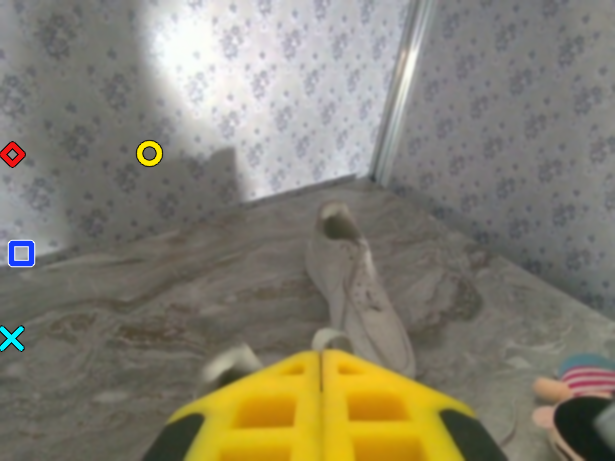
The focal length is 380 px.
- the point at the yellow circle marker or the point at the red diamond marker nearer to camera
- The point at the red diamond marker is nearer.
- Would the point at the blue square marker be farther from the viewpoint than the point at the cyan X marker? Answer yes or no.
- yes
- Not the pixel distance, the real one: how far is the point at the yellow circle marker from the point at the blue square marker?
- Approximately 22.6 centimetres.
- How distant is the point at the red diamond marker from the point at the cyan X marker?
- 22.3 centimetres
